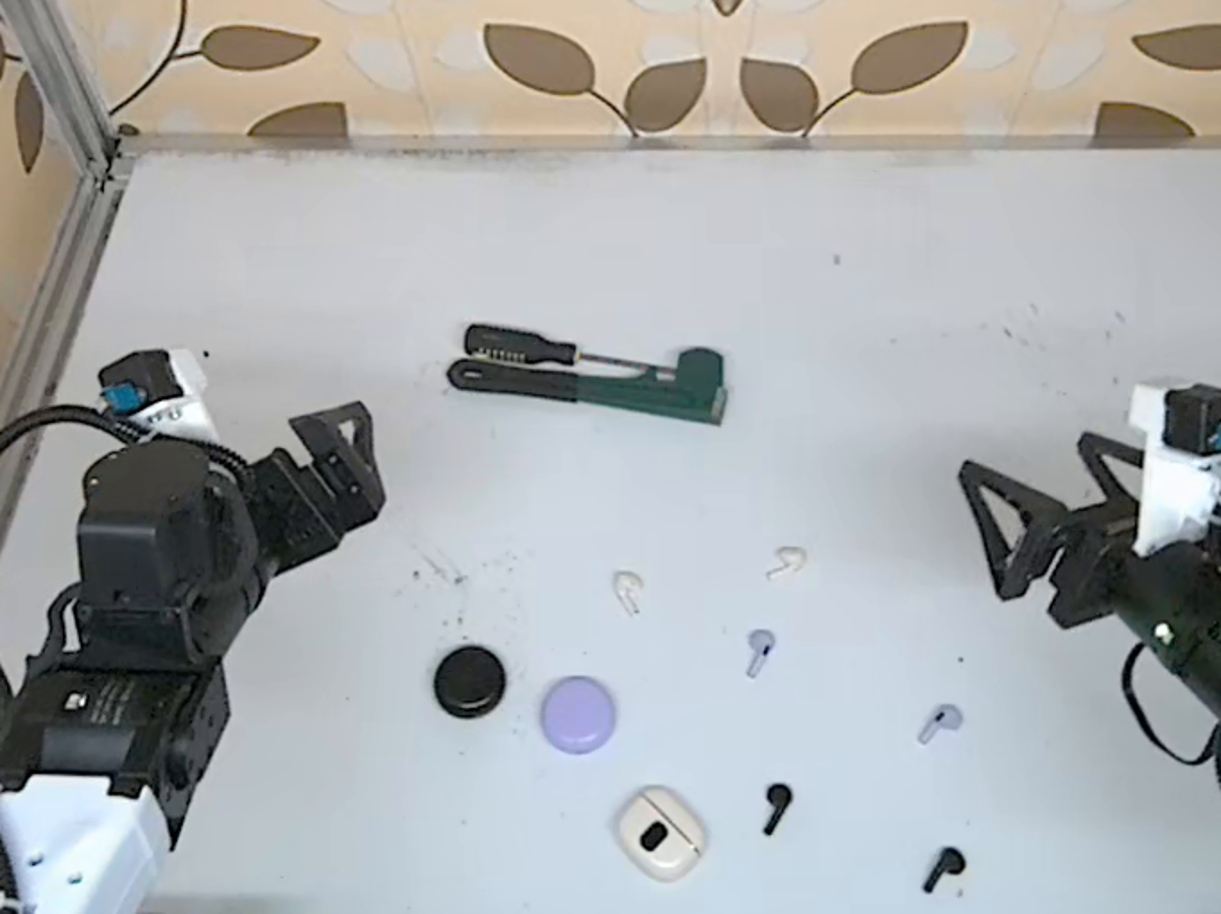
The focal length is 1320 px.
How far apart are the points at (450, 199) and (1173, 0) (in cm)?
66.2
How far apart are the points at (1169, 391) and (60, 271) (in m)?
0.956
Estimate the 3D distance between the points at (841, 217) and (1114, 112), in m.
0.274
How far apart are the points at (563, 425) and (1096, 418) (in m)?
0.421
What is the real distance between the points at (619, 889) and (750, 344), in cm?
42.5
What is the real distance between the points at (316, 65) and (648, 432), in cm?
46.4
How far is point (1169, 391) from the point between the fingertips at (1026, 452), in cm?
12.3
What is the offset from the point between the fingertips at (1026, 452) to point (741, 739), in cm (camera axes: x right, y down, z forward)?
-16.5, 20.4, 8.9
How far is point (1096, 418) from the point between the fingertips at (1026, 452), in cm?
28.1
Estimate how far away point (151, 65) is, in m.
1.207
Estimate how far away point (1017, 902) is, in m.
0.830
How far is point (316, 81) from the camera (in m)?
1.210
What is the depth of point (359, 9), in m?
1.148
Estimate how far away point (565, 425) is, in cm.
104.1
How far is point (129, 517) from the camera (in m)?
0.581
